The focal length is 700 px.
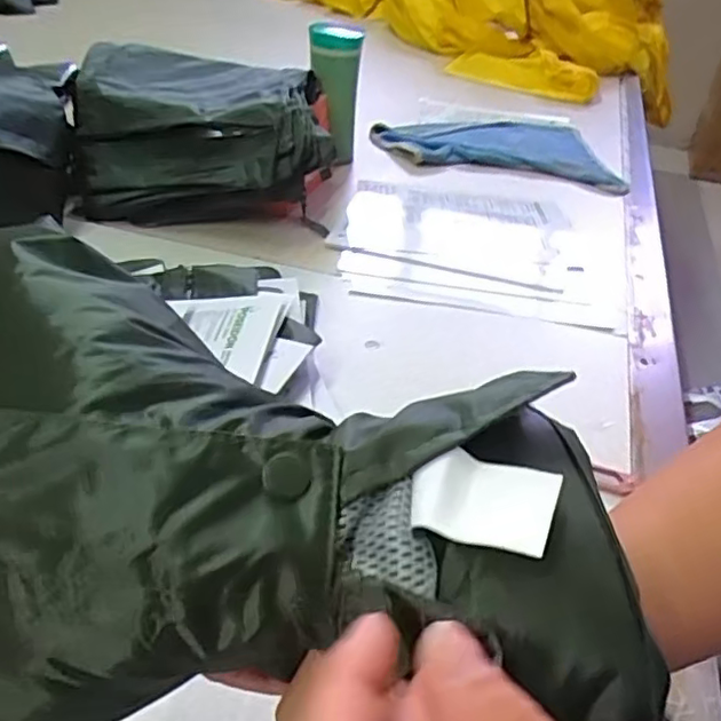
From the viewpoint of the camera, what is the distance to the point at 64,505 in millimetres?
199

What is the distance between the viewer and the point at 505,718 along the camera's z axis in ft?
0.46

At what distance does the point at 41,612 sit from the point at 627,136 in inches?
57.58

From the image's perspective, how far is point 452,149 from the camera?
3.870 feet

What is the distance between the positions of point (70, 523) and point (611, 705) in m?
0.15

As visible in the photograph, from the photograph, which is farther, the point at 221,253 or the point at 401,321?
the point at 221,253

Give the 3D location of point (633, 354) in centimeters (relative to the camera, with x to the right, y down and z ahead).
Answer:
(28.1, -0.6, 71.8)

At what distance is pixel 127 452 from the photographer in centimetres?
20.1

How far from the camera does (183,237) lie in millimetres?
840

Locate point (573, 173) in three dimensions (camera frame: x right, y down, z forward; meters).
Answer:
(0.354, -0.310, 1.157)

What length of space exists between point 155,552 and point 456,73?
5.751 feet

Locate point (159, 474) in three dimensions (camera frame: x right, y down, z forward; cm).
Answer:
(-5.7, 3.3, 19.9)

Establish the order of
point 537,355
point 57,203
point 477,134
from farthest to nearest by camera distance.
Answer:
point 477,134 → point 57,203 → point 537,355

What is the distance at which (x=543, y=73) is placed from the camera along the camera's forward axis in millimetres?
1754

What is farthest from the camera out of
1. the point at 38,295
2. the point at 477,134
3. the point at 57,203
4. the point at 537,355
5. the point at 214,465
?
the point at 477,134

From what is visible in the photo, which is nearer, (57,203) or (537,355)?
(537,355)

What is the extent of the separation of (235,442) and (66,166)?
70.3 cm

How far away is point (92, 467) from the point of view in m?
0.20

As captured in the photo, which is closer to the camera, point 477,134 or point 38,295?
point 38,295

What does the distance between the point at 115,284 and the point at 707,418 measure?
123.2 cm

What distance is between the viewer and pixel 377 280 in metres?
0.79

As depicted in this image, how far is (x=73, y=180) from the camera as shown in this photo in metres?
0.80

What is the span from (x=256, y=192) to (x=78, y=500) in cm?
66.2
